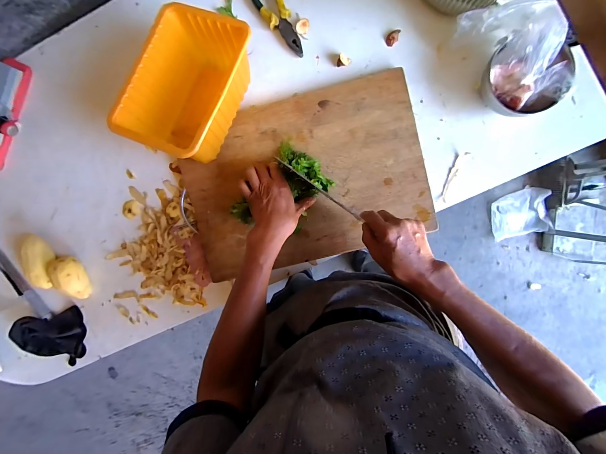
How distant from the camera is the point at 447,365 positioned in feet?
0.926

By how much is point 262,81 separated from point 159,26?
0.647 feet

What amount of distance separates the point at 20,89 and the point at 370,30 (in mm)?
757

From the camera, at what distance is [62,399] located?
5.215 feet

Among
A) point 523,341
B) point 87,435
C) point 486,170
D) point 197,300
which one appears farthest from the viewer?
point 87,435

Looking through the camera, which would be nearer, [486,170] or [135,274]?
[486,170]

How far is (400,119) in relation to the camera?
53.7cm

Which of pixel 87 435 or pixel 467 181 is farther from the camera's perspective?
pixel 87 435

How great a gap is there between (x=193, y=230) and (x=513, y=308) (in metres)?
1.584

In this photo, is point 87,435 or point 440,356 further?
point 87,435

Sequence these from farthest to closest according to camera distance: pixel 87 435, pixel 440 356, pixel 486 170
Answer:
1. pixel 87 435
2. pixel 486 170
3. pixel 440 356

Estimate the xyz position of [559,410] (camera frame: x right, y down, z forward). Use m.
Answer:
(0.291, 0.208, 0.304)

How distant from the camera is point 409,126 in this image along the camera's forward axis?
1.744 ft

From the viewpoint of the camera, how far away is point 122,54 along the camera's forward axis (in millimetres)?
575

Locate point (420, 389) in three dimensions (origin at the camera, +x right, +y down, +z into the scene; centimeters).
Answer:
(11.4, 15.8, 26.1)

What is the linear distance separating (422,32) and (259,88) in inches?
13.52

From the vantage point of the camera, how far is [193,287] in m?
0.609

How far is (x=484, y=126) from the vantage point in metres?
0.532

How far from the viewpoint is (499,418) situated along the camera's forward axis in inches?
8.93

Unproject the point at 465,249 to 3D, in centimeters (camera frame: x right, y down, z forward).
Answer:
(80.8, 11.0, 133.5)

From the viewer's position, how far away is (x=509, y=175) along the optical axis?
537 mm

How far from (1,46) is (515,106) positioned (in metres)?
1.016

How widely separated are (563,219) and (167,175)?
5.625 ft
